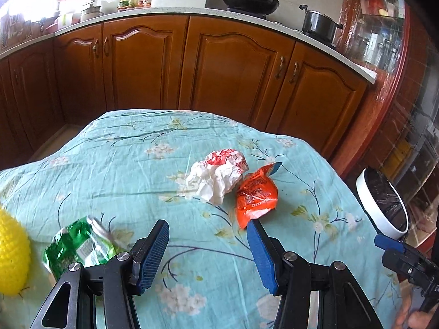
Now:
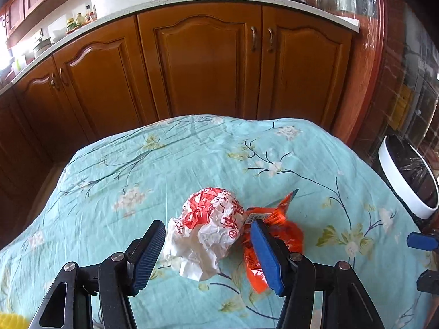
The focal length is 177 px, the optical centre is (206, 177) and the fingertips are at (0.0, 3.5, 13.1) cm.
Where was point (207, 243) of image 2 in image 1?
[221, 174]
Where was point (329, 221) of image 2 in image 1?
[303, 203]
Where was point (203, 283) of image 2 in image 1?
[207, 211]
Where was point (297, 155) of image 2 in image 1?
[288, 157]
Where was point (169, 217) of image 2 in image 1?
[193, 164]
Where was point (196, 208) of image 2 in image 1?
[218, 155]
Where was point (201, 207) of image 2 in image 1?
[221, 155]
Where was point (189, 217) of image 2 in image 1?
[212, 159]
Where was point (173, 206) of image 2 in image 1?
[194, 161]
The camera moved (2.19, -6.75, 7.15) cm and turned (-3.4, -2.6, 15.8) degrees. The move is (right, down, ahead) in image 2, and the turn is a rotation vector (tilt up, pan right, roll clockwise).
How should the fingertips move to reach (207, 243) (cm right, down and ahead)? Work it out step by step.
In image 1: (221, 174)
Lens distortion: small
Corrected for the turn = (221, 174) rotated by (3.4, 2.6, -15.8) degrees = (226, 158)
Shift in y = 158 - 243 = -85 px
Pixels from centre = 158 - 177 = -19 px
Depth = (focal length * move down - pixels from centre * move ahead) / shift = (177 * (-6.75) - (-19) * 7.15) / (-85) = (-1194.75 - (-135.85)) / (-85) = -1058.9 / (-85) = 12.5 cm
Right of the camera ≈ 0.1 cm
Down from the camera ≈ 4.9 cm
Offset = (right, down, depth) - fingertips = (0.1, 4.9, 12.5) - (0.0, 3.5, 13.1) = (0.1, 1.4, -0.6) cm
Is that point where the fingertips would close? maybe
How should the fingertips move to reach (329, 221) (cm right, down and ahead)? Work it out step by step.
In image 1: (303, 203)
Lens distortion: too large to triangulate
Estimated depth ≈ 16.0 cm
Right of the camera ≈ 13.9 cm
Down from the camera ≈ 4.9 cm
Offset = (right, down, depth) - fingertips = (13.9, 4.9, 16.0) - (0.0, 3.5, 13.1) = (13.9, 1.4, 2.9) cm
Is that point where the fingertips would close? no
